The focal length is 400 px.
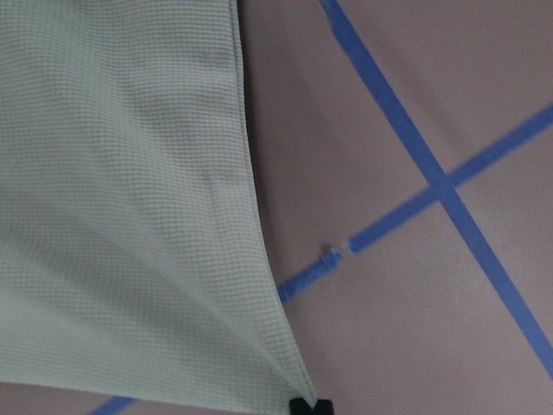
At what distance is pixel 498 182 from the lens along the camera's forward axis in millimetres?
214

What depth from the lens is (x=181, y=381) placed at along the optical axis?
0.189m

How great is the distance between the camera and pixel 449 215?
0.712 ft

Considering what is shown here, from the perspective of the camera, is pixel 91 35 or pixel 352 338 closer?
pixel 91 35

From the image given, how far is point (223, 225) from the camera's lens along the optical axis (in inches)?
7.46

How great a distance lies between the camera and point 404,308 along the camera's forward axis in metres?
0.228

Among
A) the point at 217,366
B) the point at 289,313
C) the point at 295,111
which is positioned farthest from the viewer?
the point at 289,313

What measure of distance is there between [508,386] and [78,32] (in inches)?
12.13

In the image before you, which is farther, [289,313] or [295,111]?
[289,313]

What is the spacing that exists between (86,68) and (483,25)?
0.640 ft

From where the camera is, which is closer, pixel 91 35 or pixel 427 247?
pixel 91 35

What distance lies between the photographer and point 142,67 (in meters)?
0.196

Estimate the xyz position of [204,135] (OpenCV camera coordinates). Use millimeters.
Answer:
(-36, -35, 197)

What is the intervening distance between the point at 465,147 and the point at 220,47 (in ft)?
0.444

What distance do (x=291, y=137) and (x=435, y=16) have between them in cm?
9.2

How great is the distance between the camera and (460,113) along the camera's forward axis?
206 millimetres

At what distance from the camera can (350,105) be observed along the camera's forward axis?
0.669 feet

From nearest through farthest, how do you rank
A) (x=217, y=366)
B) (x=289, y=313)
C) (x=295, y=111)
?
(x=217, y=366) → (x=295, y=111) → (x=289, y=313)

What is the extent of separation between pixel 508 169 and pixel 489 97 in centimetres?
4.0

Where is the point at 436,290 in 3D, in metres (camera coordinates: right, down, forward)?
(0.090, 0.047, 0.226)

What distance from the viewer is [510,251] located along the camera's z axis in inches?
8.75

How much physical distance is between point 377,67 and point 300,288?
0.405ft

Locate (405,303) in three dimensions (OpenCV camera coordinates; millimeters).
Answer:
(73, 56, 227)
